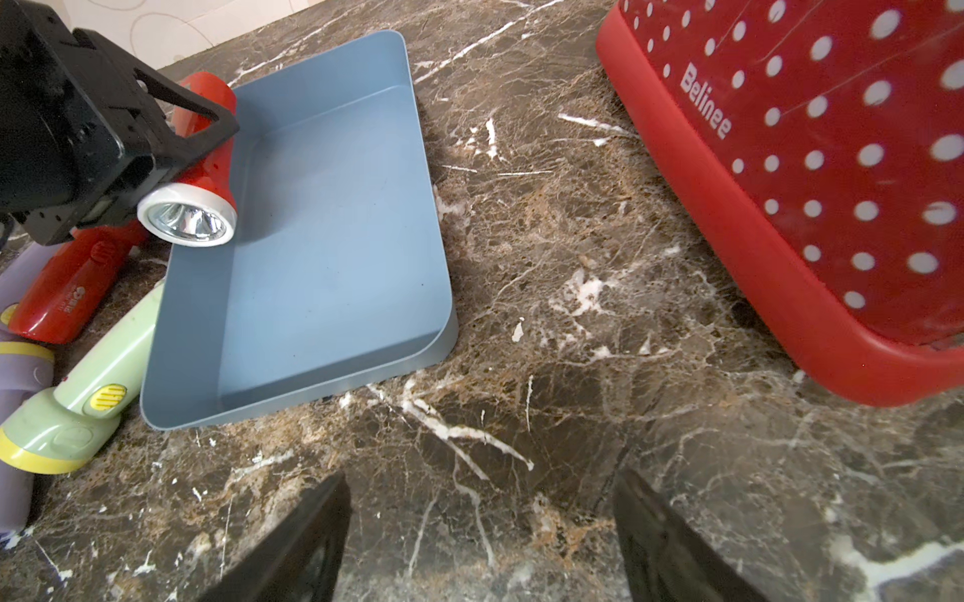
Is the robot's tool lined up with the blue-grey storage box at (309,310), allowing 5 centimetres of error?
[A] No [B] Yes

[A]

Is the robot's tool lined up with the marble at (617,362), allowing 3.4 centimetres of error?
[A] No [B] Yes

[A]

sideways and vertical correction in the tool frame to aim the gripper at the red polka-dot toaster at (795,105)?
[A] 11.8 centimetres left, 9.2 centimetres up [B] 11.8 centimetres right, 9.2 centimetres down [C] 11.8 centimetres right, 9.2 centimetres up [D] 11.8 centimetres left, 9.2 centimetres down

[C]

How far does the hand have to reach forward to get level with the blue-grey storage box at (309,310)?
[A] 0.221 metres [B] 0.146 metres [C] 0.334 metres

[B]

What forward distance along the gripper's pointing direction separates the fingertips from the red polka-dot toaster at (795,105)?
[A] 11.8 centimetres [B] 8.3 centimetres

[B]

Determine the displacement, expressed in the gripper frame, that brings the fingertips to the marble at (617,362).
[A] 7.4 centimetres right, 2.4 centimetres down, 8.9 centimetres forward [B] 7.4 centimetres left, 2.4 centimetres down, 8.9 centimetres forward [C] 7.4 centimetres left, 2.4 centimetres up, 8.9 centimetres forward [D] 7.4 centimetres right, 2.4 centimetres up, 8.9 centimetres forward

[A]

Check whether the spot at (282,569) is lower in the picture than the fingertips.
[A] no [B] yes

[B]

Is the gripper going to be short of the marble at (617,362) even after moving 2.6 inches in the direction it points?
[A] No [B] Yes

[B]

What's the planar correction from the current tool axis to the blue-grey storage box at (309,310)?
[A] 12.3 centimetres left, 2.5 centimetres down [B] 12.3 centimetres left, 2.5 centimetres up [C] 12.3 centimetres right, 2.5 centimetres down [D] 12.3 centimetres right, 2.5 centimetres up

[A]

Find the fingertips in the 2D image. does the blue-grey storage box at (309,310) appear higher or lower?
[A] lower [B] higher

[B]

